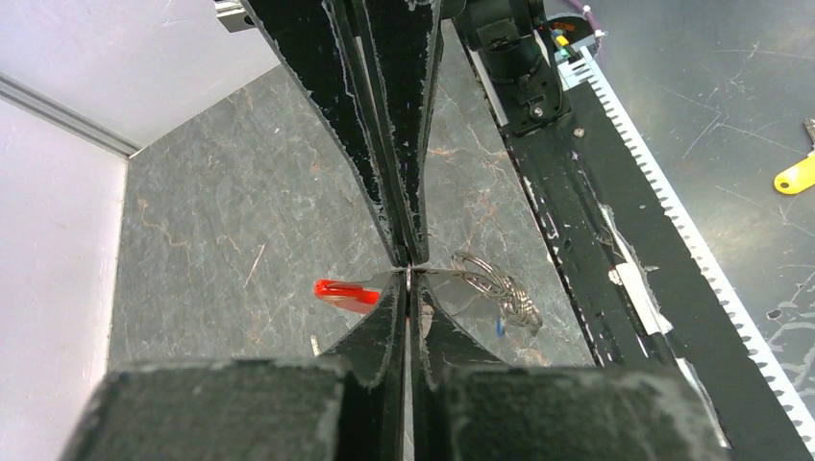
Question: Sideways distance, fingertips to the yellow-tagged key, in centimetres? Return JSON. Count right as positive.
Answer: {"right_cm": 34.0}

